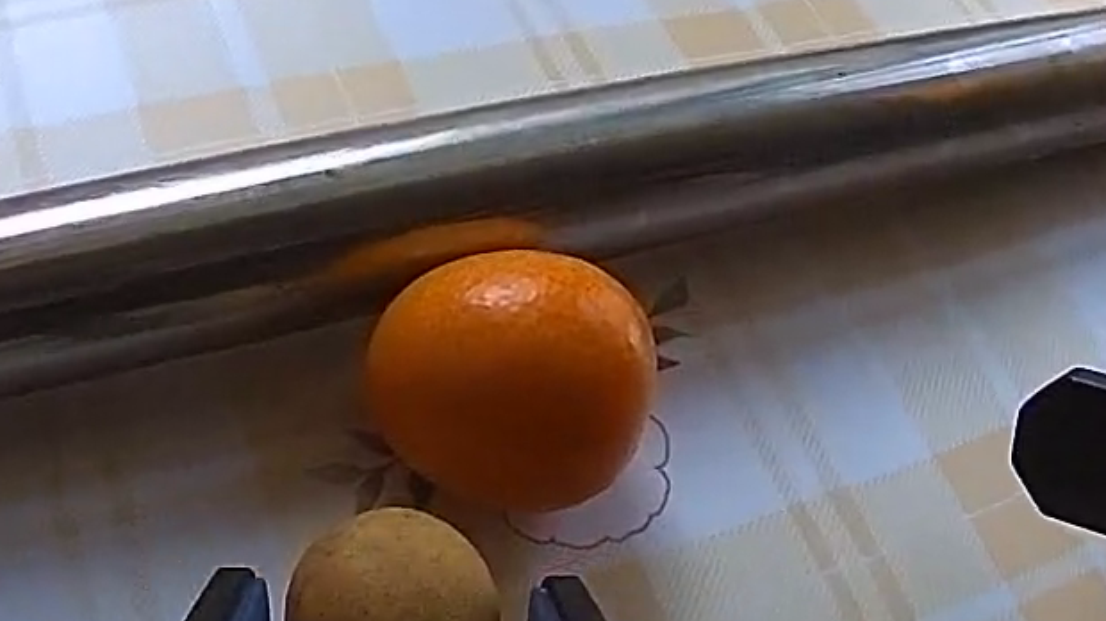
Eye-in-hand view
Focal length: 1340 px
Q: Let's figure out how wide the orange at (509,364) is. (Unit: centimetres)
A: My estimate is 3.8 centimetres.
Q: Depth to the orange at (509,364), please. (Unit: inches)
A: It's about 6.7 inches away.
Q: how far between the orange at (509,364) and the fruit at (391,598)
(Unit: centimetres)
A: Roughly 3.7 centimetres.
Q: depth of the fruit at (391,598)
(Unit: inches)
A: It's about 5.9 inches away.
